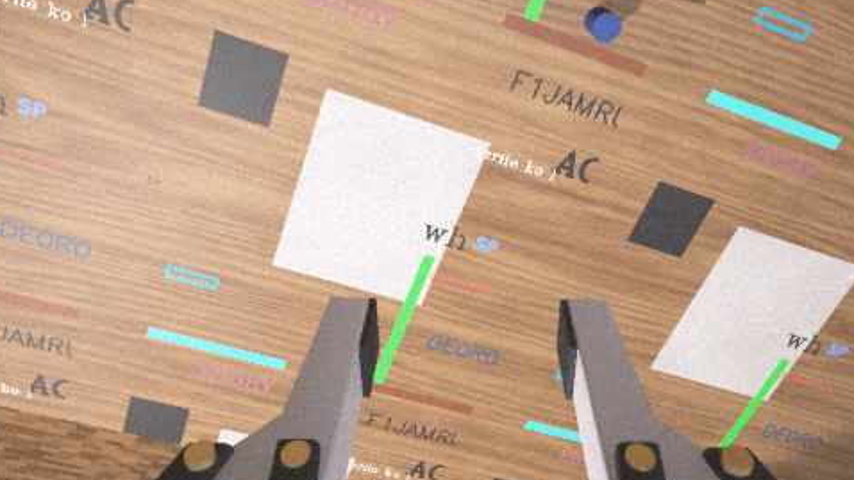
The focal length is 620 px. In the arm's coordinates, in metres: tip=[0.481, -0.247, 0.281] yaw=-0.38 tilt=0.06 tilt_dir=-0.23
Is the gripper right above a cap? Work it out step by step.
Cap: pixel (602, 24)
Where the gripper would land: (442, 42)
Error right in the image ≈ 0.092 m
Error up in the image ≈ 0.015 m
Image right, in the arm's axes = (cos(yaw), sin(yaw)) = (cos(-0.38), sin(-0.38)) = (0.929, -0.371)
Image up, in the arm's axes = (-sin(yaw), cos(yaw)) = (0.371, 0.929)
Move = error right × image right + error up × image up = 0.092 × (0.929, -0.371) + 0.015 × (0.371, 0.929) = (0.091, -0.020) m
New position = tip + move = (0.481, -0.247) + (0.091, -0.020) = (0.572, -0.267) m
Distance to move = √(0.091² + (-0.020)²) = 0.093 m
Lined up (within 0.02 m)? 0.093 ≥ 0.02, so no
